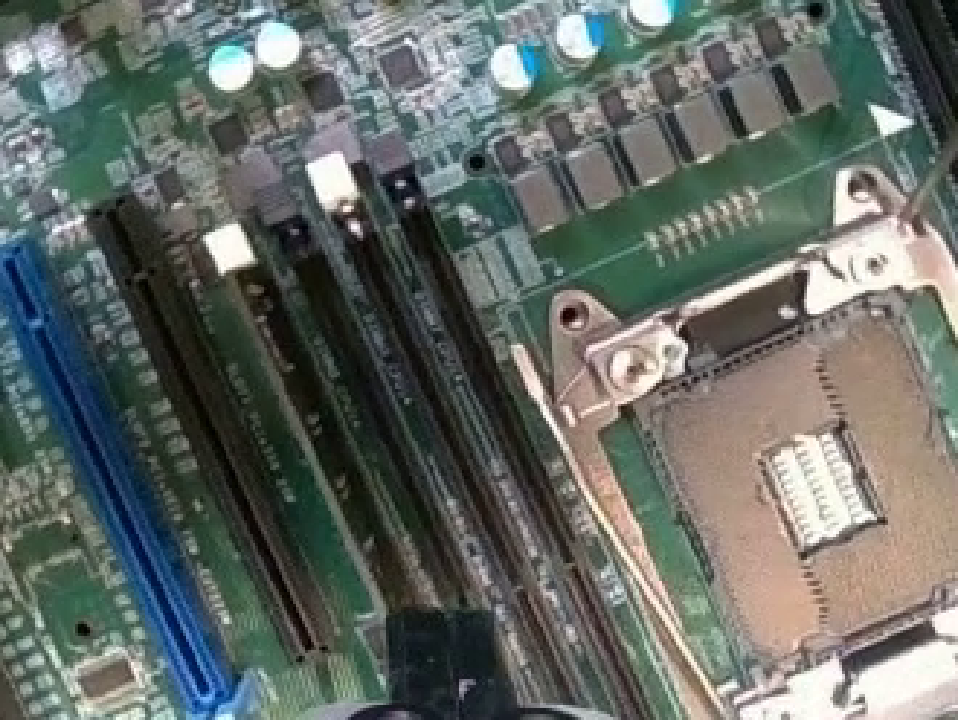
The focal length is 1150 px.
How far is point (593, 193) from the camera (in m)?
0.20
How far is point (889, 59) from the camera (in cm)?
20.4
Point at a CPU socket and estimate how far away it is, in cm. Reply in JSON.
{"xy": [820, 480], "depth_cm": 20.7}
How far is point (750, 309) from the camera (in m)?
0.20
